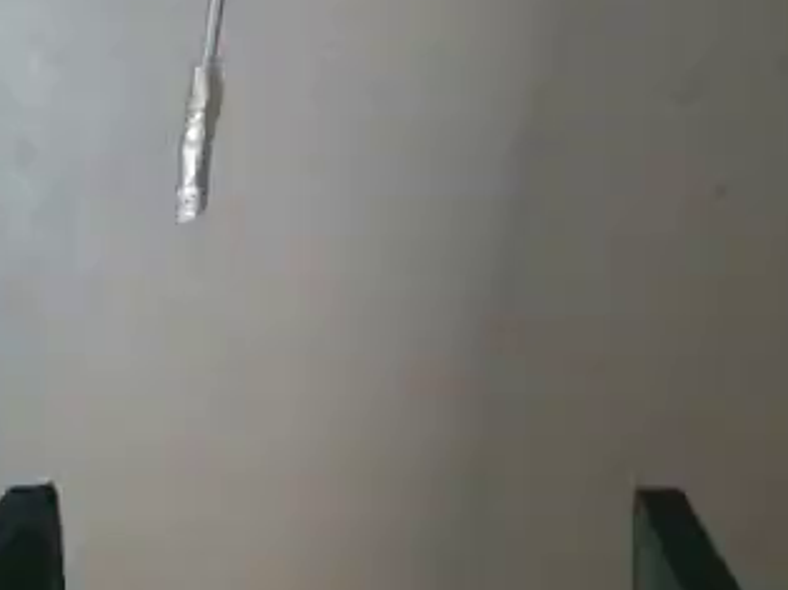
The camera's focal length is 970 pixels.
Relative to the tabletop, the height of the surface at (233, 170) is 0.0 cm.
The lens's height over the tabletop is 51.5 cm.
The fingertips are 37.9 cm off the tabletop.
